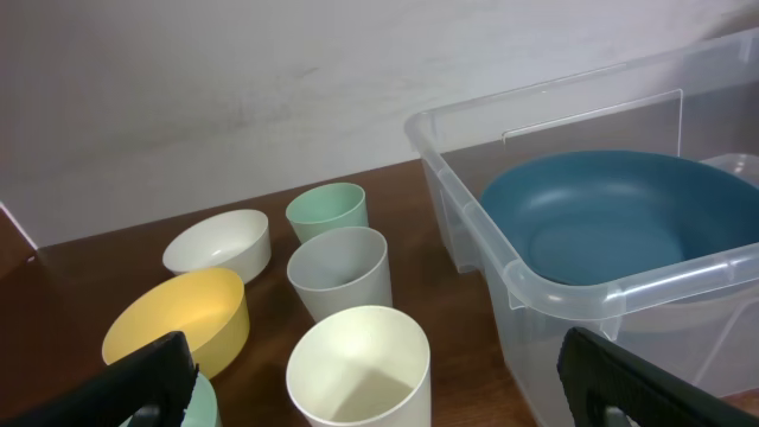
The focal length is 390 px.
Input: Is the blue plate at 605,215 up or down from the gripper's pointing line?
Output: Down.
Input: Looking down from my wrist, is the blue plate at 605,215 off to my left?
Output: Nope.
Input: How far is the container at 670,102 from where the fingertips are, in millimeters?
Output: Approx. 446 mm.
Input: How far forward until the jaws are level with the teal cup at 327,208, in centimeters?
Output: Approx. 29.0 cm.
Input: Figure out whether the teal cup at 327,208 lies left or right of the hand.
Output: Left.
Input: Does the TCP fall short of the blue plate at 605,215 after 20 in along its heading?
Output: Nope.
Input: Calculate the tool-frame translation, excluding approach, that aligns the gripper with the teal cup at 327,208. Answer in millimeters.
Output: Left 55 mm / down 98 mm.
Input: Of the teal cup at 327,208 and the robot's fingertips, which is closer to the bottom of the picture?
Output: The robot's fingertips.
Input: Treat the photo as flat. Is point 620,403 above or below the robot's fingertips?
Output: Below.
